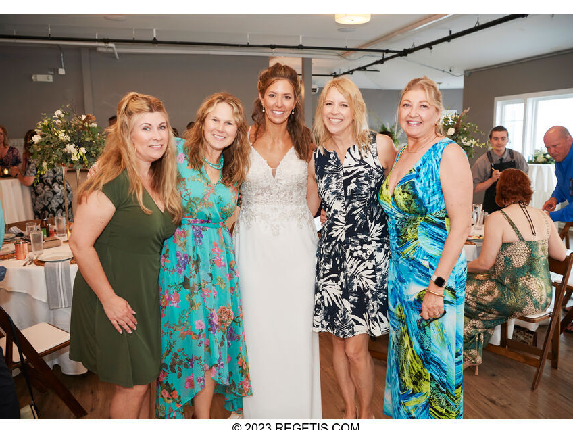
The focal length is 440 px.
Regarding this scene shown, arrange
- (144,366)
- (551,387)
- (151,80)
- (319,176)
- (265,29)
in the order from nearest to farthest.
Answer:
(144,366) < (319,176) < (551,387) < (265,29) < (151,80)

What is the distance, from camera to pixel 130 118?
5.81ft

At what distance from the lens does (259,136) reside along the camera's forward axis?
2.36 meters

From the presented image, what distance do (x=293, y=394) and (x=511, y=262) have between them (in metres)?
1.57

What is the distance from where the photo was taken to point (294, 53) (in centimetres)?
956

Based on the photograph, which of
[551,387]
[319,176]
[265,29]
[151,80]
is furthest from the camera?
[151,80]

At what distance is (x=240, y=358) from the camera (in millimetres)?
2201

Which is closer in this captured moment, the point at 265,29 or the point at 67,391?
the point at 67,391

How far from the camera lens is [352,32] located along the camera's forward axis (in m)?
8.13

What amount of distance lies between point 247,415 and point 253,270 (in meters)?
0.80

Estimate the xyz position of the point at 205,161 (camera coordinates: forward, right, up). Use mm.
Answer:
(2055, -371, 247)

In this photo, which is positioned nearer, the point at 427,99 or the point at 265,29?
the point at 427,99

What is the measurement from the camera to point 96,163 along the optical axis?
1931 mm

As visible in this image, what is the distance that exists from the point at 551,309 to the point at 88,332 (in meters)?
3.55

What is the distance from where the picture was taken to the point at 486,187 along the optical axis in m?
4.97

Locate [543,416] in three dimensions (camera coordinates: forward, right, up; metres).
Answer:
(2.48, 1.45, -1.14)

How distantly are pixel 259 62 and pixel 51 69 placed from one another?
416 centimetres

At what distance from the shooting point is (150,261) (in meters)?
1.84

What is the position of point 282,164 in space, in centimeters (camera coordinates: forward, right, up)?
(226, -2, 26)

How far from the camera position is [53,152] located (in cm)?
307

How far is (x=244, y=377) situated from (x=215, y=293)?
0.50 metres

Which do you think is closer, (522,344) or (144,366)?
(144,366)

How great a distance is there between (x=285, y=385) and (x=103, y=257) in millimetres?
1160
